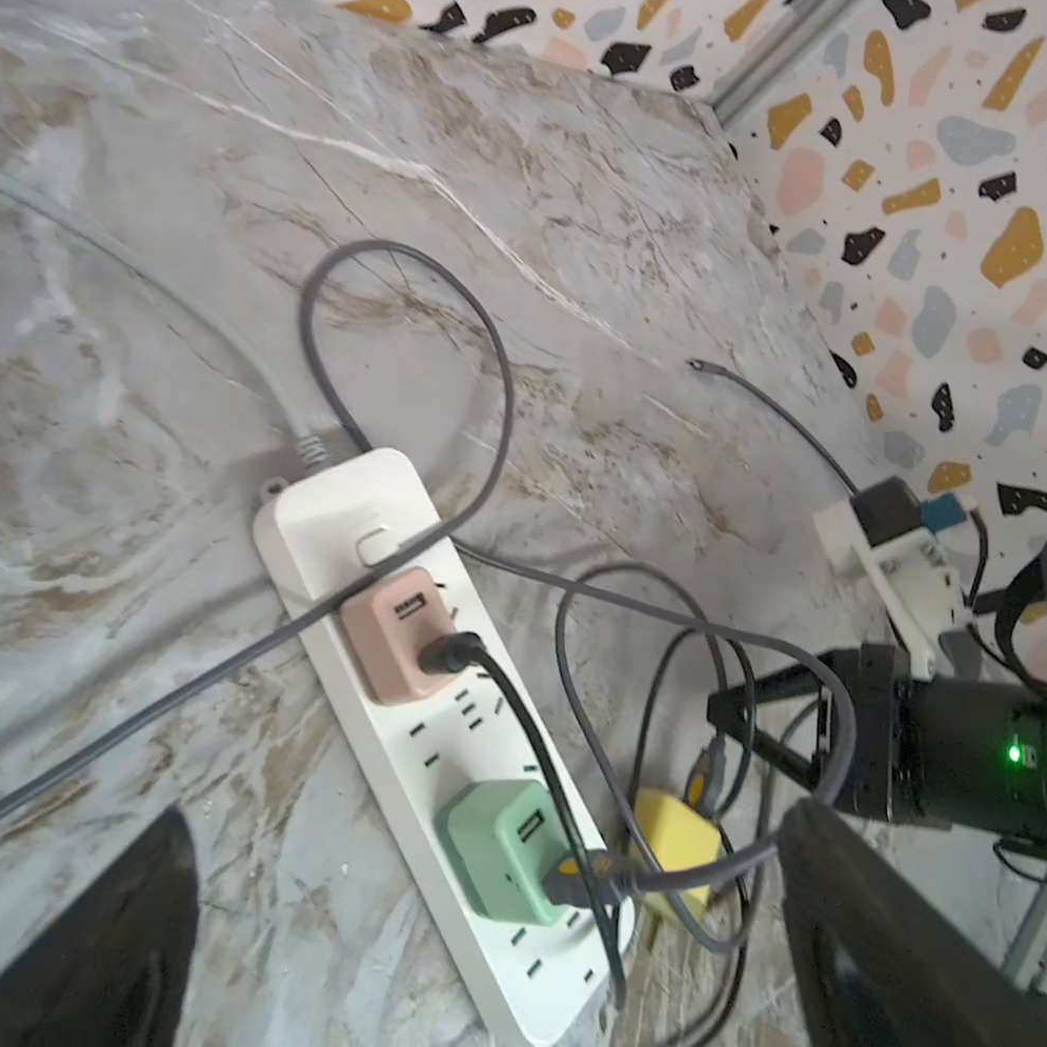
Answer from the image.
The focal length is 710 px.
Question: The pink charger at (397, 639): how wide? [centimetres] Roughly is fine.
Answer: Roughly 4 cm.

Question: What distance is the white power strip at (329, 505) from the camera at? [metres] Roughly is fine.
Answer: Roughly 0.30 m from the viewpoint.

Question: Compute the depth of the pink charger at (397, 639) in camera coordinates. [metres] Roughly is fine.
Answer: I'd say 0.25 m.

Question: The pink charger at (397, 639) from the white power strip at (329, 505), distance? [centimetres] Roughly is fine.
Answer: Roughly 8 cm.

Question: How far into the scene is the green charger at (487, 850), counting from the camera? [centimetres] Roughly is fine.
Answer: I'd say 25 cm.

